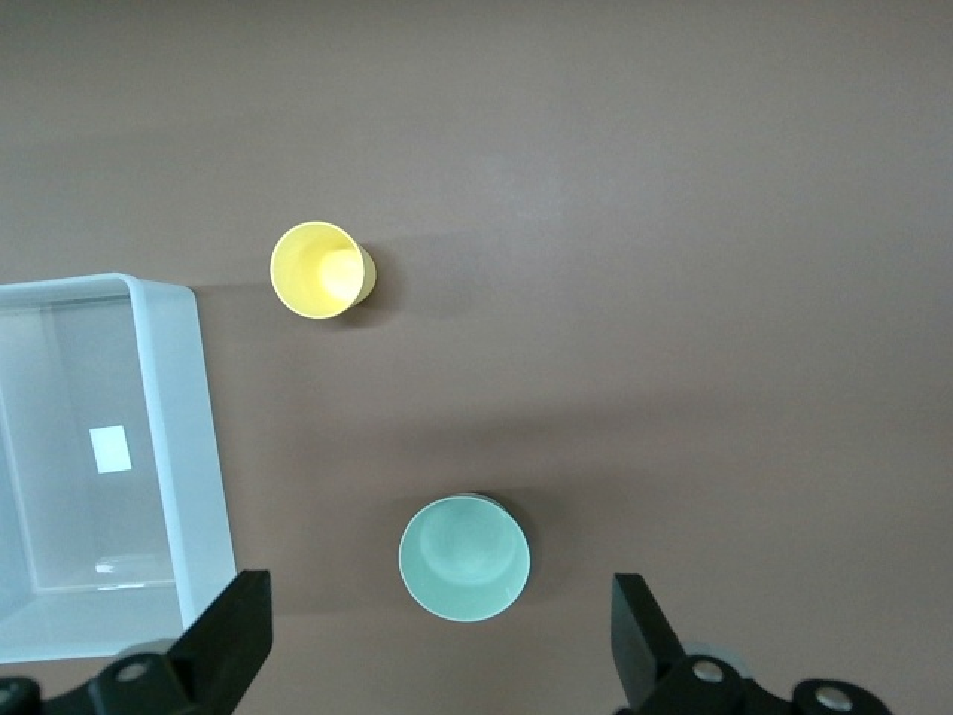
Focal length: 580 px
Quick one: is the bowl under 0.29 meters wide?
yes
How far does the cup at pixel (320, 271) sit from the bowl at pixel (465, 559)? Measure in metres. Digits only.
0.311
